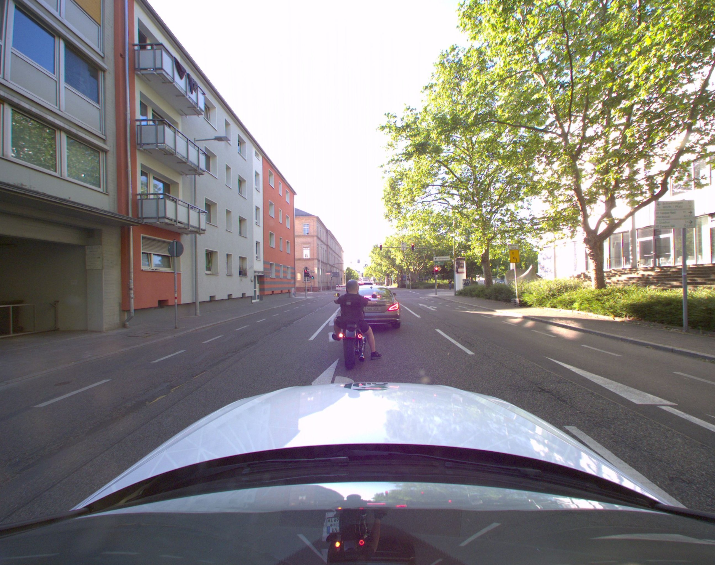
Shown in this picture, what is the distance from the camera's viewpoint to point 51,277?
9.06 m

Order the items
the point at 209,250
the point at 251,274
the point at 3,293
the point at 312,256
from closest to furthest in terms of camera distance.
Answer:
the point at 3,293 < the point at 209,250 < the point at 251,274 < the point at 312,256

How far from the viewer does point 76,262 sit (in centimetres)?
904

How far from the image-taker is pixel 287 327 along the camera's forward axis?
9.62m

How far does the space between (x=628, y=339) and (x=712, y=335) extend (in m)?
1.80

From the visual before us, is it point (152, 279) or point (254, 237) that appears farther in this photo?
point (254, 237)

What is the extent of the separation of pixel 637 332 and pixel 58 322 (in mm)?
17976

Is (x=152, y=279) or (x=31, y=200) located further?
(x=152, y=279)

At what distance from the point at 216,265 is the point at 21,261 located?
23.3 feet

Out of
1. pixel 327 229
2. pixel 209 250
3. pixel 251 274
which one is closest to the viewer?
pixel 209 250

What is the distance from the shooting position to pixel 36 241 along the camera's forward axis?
904 centimetres

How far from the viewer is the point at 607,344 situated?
6.55 metres

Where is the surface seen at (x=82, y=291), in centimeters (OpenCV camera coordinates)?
(-947, 34, 904)

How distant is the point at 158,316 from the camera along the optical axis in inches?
440

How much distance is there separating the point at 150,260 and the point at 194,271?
7.45 ft

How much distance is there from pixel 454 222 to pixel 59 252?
25962mm

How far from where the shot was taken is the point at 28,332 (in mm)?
8294

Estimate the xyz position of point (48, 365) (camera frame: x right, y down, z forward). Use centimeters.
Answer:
(-651, 173, 554)

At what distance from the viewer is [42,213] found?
721 cm

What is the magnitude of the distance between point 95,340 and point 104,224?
384 cm

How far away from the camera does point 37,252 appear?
9070mm

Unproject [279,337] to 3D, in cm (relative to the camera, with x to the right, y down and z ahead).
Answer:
(-240, 163, 778)

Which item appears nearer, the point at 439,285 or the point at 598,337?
the point at 598,337
